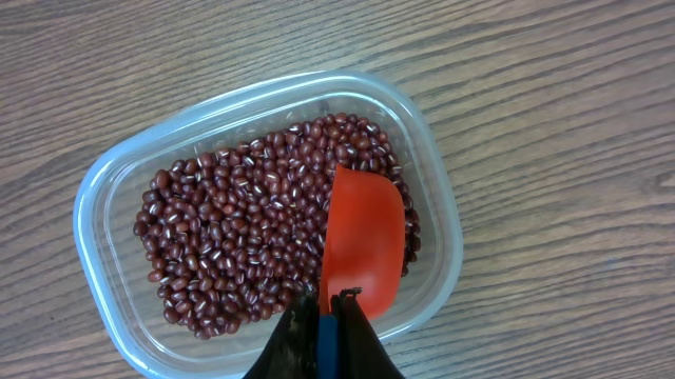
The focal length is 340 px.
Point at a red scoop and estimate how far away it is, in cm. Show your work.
Location: (366, 214)
Edges: (326, 238), (403, 249)
Span in pixels = sqrt((403 - 326)^2 + (249 - 238)^2) = 78 px
Physical span: about 2.7 cm
Depth = focal length * physical span / span in pixels = 340 * 2.7 / 78 = 11.8 cm
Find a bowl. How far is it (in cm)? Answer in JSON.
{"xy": [256, 110], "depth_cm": 14.3}
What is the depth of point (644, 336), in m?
0.210
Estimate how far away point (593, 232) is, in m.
0.208
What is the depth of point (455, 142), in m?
0.208
